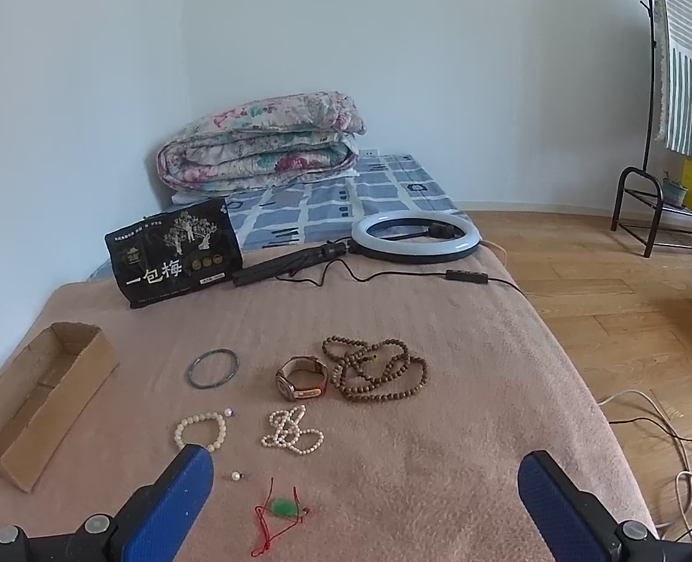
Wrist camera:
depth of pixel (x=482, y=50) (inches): 56.9
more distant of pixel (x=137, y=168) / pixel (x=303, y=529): pixel (x=137, y=168)
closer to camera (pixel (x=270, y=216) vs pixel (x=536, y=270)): pixel (x=270, y=216)
